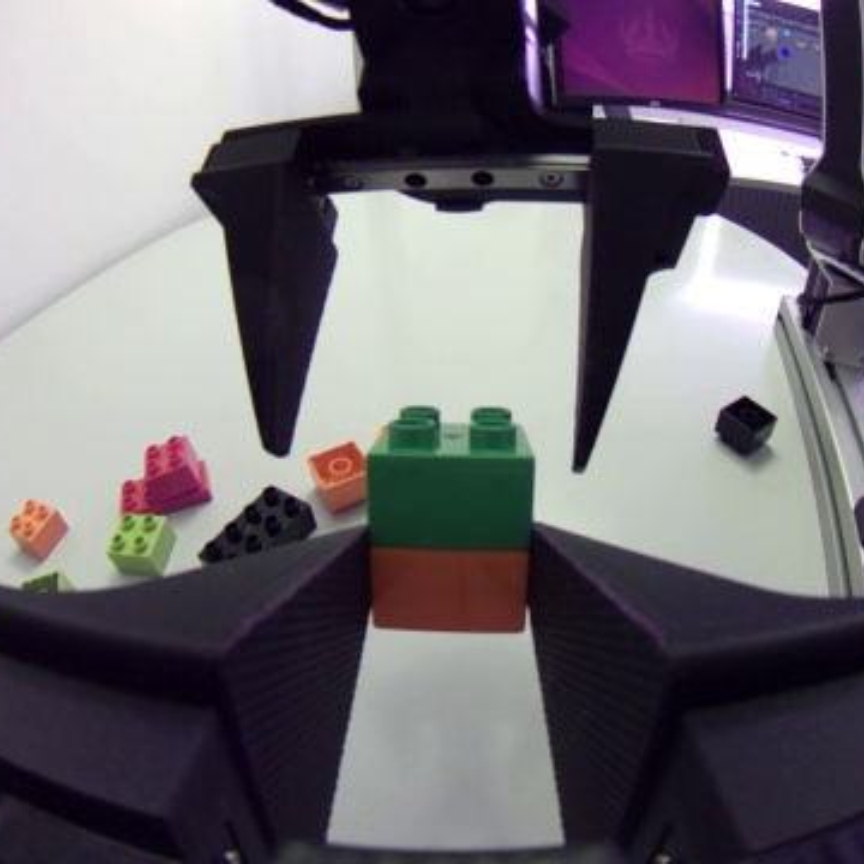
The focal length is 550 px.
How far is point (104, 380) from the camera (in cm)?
44.4
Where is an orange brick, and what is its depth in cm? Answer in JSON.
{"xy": [450, 591], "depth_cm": 10.6}
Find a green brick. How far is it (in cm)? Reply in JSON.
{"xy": [452, 471], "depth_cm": 10.3}
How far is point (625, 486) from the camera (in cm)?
31.3
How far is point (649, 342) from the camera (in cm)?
44.5
